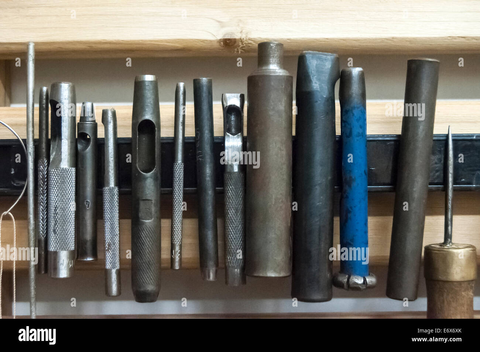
Question: how far away is the thin metal rod at <30, 170> from the camera in this shot
Answer: about 15.8 inches

Question: Check: the knurled handle at <61, 209> nearer than 30 inches to camera?
Answer: yes

Question: What depth would a depth sensor at the camera report for the blue painted handle at <353, 188>?
Answer: about 15.6 inches

Question: How far is the thin metal rod at <30, 170> located from the blue painted handle at <353, 188>?
Answer: about 7.5 inches

